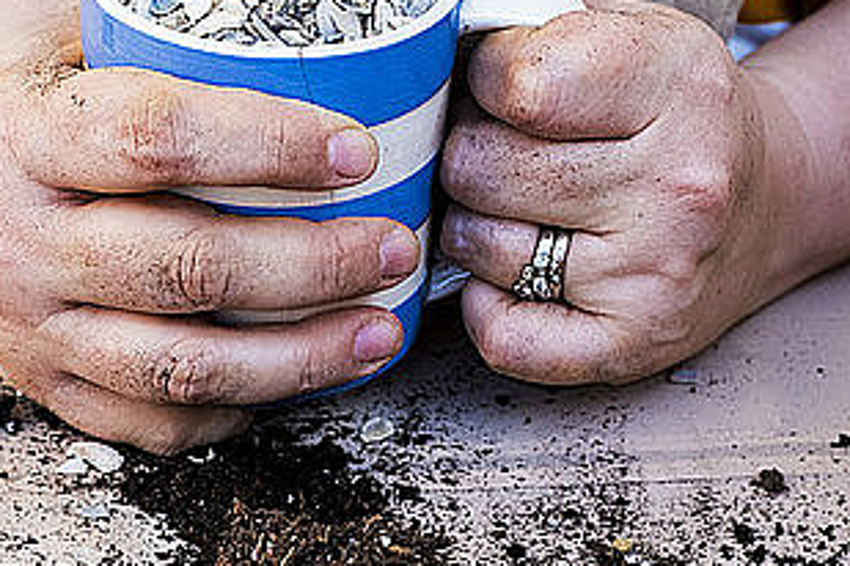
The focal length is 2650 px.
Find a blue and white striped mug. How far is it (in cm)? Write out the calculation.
Location: (345, 86)
Edge pixels: (86, 31), (444, 114)
Apparent size = sqrt((444 - 86)^2 + (114 - 31)^2) = 367 px
Actual size: about 8.5 cm
Distance = focal length * actual size / apparent size = 2650 * 8.5 / 367 = 61.4 cm
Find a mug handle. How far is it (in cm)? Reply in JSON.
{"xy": [502, 12], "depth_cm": 64.0}
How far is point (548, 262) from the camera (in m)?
0.680
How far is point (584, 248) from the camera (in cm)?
67.9
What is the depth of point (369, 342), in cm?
65.6
